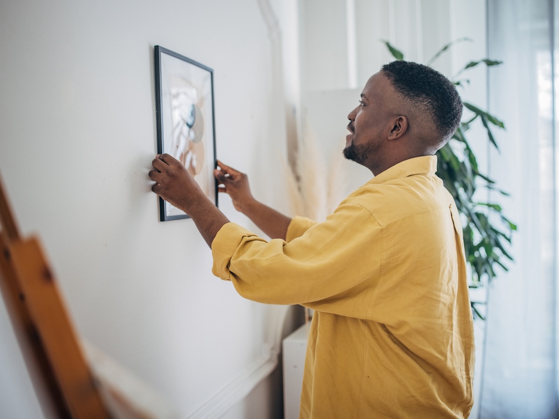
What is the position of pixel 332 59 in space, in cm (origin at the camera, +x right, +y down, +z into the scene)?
(31, -87, 269)

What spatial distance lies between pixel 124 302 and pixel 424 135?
93cm

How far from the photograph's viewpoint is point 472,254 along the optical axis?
2100 millimetres

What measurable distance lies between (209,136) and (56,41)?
624 millimetres

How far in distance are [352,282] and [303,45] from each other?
2.01 m

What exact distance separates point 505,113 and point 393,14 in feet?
2.75

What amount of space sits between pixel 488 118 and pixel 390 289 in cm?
135

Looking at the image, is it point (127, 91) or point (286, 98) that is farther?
point (286, 98)

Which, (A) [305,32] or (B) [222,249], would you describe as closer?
(B) [222,249]

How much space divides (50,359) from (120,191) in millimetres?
814

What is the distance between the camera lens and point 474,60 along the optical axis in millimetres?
2561

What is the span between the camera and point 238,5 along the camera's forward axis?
1.84 m

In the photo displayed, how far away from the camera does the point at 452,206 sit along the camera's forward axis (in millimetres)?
1326

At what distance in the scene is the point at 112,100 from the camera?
116 centimetres

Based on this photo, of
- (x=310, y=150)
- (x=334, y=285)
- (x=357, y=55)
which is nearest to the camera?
(x=334, y=285)

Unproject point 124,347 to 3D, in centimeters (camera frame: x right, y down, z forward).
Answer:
(-40, 36, 121)

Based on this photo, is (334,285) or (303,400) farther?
(303,400)

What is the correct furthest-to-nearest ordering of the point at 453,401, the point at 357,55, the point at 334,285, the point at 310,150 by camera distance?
1. the point at 357,55
2. the point at 310,150
3. the point at 453,401
4. the point at 334,285

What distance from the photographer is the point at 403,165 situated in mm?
1233

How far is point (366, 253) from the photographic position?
3.45ft

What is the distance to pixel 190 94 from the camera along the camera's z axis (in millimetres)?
1465

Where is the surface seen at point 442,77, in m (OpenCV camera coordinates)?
(0.46, -0.38, 1.31)

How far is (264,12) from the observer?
6.80 feet
